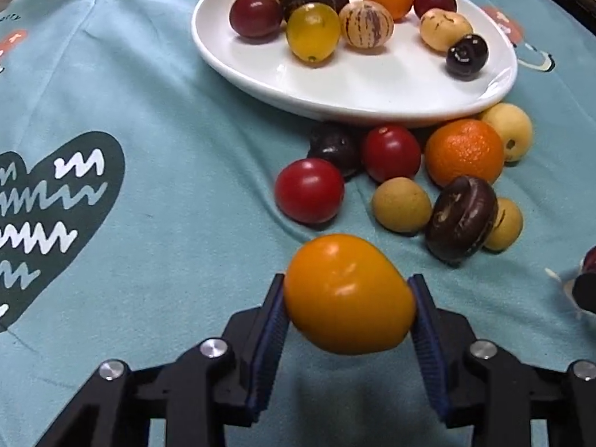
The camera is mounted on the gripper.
Measured against the dark brown fruit at pixel (462, 217), does the yellow-orange tomato at pixel (348, 293) sit left or right in the frame?
[1] right
[2] left
=> [2]
Which direction in the image, down or up, should the dark brown fruit at pixel (462, 217) be moved toward the white plate at pixel (376, 90)?
[1] up
[2] down
=> [1]
Which side of the image would the blue cloth at pixel (118, 104) move toward on its way to the white plate at pixel (376, 90), the left or the right?
[1] right
[2] left
=> [1]
